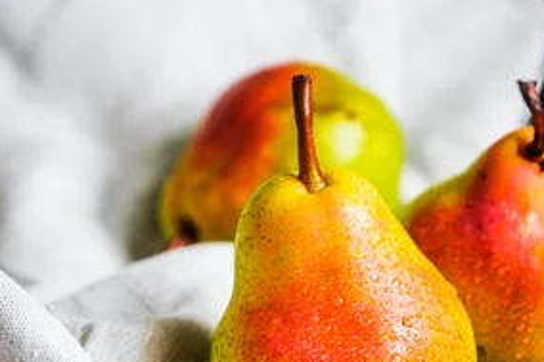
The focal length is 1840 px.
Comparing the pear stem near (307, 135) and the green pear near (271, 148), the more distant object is the green pear.
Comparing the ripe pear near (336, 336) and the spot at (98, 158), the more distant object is the spot at (98, 158).
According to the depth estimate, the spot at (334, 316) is 440 millimeters from the camera.
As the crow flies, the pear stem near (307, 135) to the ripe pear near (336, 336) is 50 millimeters.
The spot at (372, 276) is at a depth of 445 millimeters.
